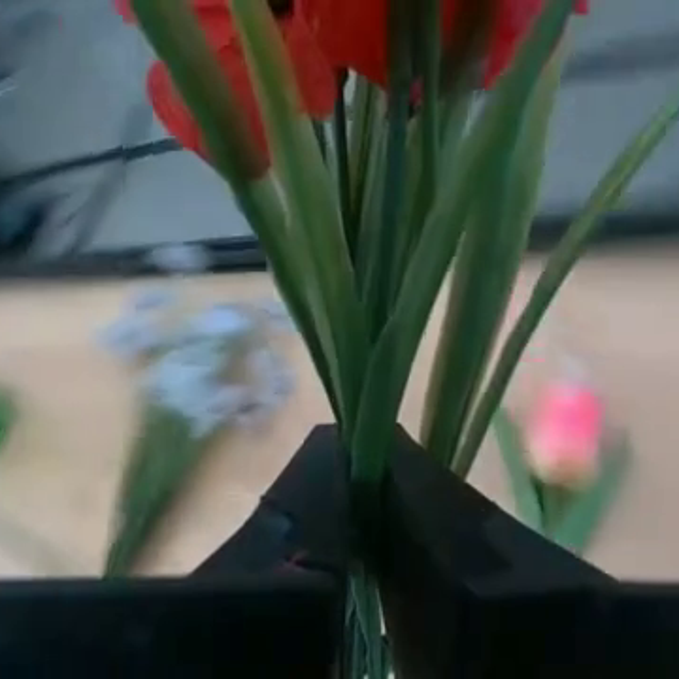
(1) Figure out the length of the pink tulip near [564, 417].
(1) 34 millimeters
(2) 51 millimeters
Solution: (2)
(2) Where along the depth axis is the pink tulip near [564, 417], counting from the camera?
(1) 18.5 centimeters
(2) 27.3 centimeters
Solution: (2)
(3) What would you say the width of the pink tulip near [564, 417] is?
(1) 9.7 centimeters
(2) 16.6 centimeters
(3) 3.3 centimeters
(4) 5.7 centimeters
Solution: (3)
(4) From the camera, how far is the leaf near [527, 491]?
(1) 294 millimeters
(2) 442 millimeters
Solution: (1)
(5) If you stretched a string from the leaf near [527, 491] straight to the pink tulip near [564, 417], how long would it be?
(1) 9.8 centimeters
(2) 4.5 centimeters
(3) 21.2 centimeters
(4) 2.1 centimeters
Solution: (2)
